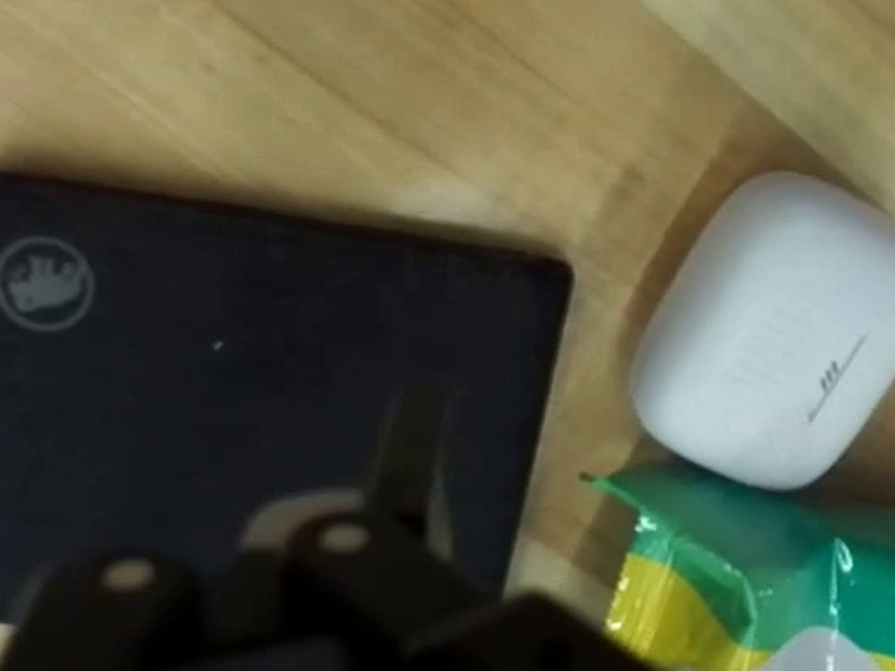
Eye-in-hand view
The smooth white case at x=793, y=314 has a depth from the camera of 22.9 centimeters.
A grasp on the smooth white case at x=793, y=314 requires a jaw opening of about 4.7 centimeters.
